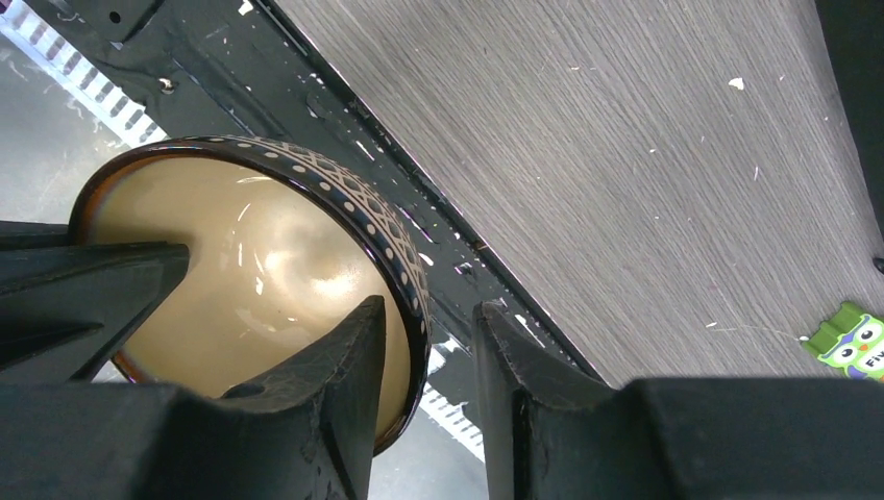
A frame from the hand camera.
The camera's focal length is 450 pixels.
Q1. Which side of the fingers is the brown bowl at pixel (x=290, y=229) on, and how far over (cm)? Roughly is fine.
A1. left 5 centimeters

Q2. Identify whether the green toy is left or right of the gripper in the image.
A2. right

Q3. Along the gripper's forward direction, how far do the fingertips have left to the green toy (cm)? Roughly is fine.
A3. approximately 9 centimeters

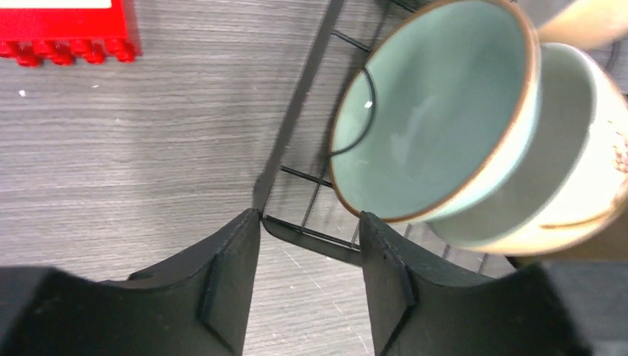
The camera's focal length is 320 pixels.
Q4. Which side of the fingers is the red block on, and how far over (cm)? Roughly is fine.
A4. left 12 centimeters

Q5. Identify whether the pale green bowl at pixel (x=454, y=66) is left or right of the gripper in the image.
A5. right

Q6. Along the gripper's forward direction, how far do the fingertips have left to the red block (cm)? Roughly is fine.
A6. approximately 7 centimeters

